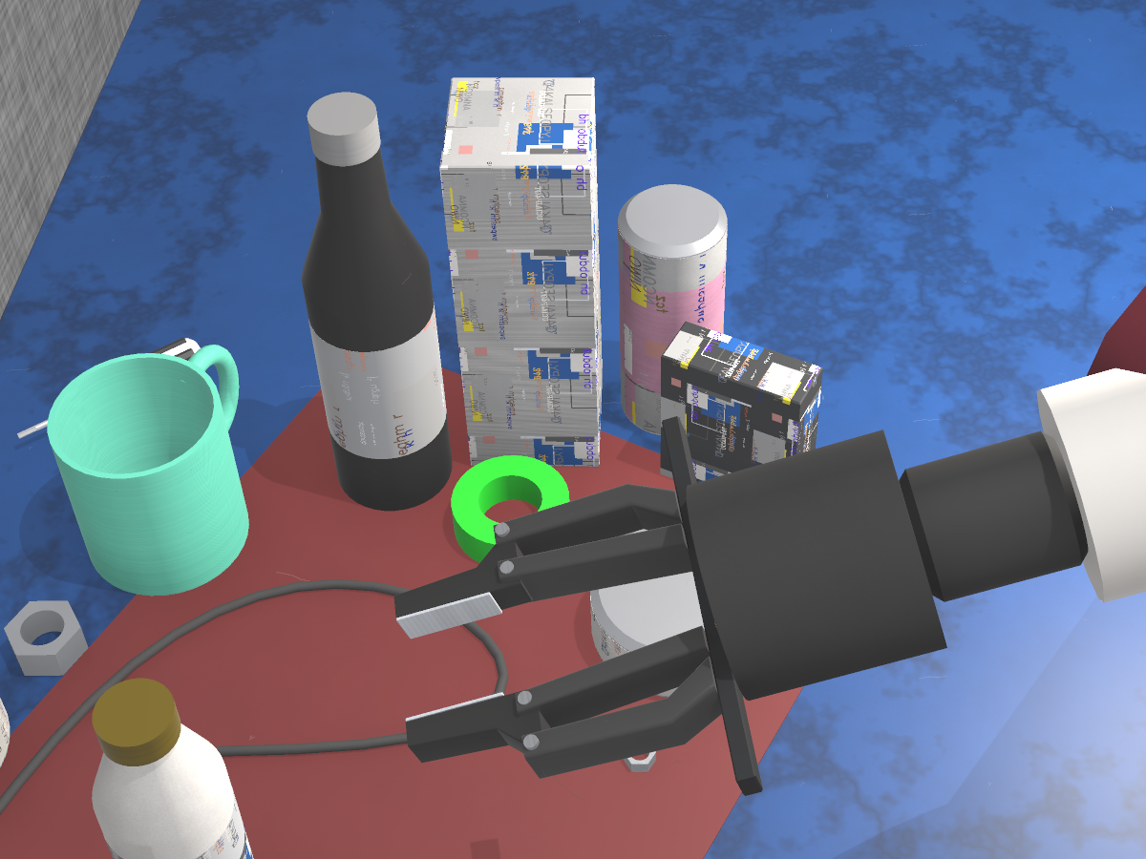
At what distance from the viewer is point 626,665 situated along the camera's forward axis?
1.889 ft

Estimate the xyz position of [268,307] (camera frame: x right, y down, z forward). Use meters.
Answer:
(-0.172, -0.069, 1.078)

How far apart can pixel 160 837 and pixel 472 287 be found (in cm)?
30.6

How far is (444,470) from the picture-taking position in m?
0.975

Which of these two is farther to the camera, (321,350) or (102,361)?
(102,361)

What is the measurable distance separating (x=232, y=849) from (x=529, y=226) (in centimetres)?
30.6

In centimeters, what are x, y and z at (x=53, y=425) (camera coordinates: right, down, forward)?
(-24.6, -0.2, 89.9)

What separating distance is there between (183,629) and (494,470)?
6.78 inches

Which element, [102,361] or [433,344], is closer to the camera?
[433,344]

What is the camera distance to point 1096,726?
0.872 m

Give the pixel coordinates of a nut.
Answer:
(42,623)

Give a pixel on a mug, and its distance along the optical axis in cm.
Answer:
(166, 504), 89.3 cm

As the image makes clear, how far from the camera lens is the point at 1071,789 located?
0.850 meters

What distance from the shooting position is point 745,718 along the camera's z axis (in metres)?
0.565

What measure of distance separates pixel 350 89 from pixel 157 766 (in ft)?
2.021

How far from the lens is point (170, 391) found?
94.4cm

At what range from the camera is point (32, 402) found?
103.3cm

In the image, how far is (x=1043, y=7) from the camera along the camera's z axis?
1.250 meters
